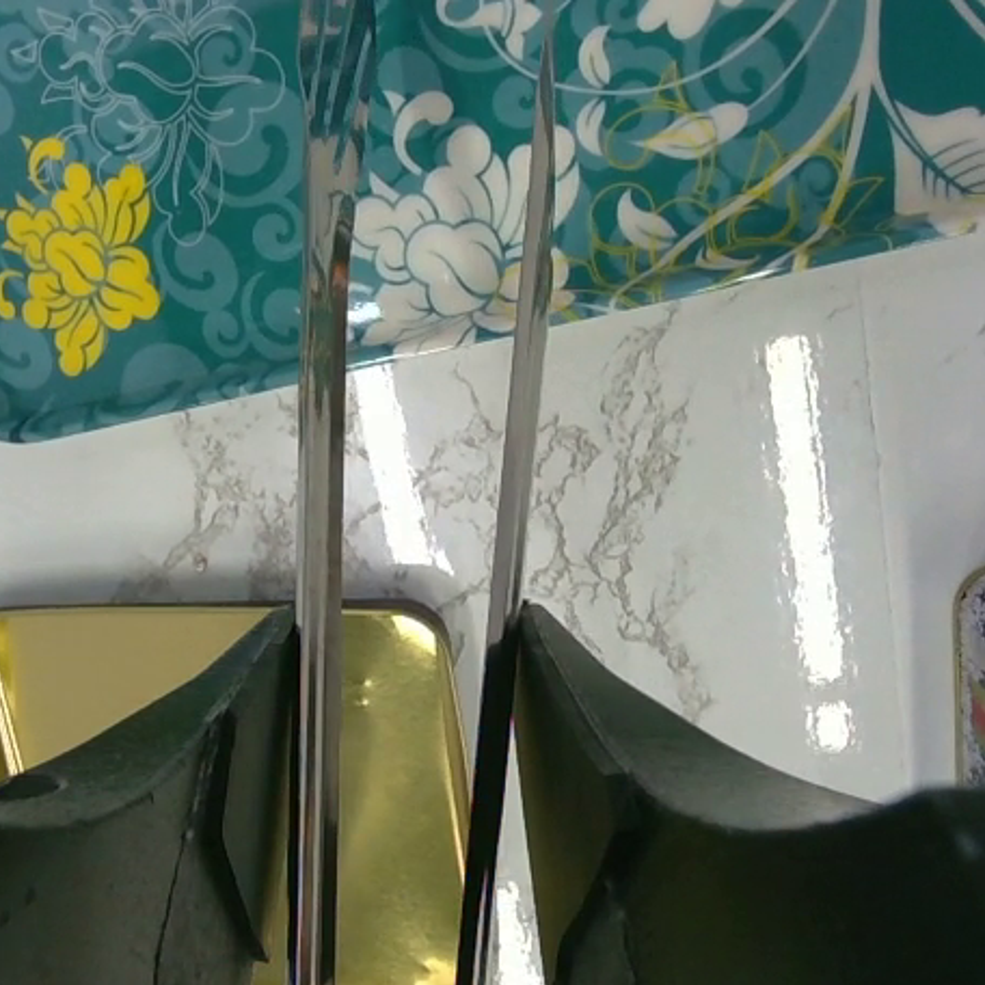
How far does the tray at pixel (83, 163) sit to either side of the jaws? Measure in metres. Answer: Left by 0.091m.
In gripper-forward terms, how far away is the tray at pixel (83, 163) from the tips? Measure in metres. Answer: 0.148m.
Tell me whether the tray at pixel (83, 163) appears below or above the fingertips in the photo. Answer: Above.
